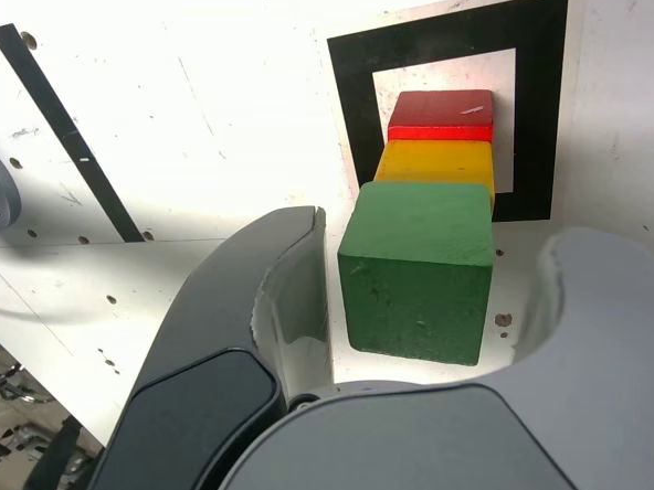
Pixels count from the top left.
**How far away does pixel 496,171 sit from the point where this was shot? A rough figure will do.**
Roughly 22 cm.

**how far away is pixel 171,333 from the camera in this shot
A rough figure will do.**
Roughly 8 cm.

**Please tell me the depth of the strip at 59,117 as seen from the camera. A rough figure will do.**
Roughly 26 cm.

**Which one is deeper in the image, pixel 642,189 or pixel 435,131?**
Pixel 642,189.

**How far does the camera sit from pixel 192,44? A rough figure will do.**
Roughly 21 cm.

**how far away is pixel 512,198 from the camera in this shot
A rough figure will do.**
Roughly 22 cm.

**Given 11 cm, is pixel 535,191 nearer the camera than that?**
No.

